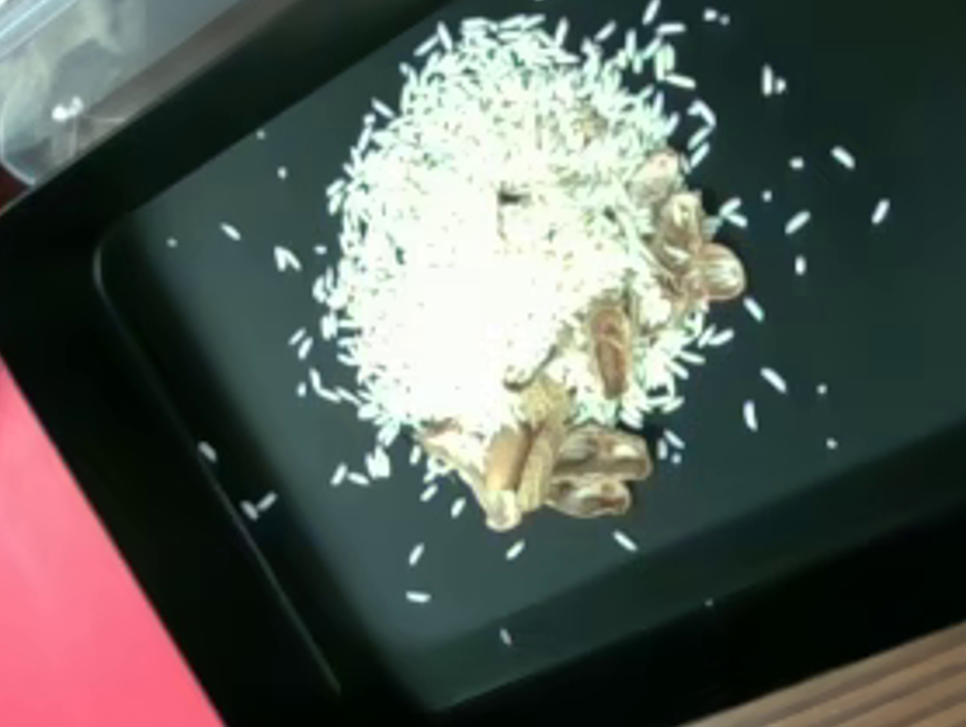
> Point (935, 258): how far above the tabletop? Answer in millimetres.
Its height is 0 mm.
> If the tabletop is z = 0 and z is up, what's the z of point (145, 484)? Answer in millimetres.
It's 20 mm up.
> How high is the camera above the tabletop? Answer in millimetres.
The camera is at 279 mm.
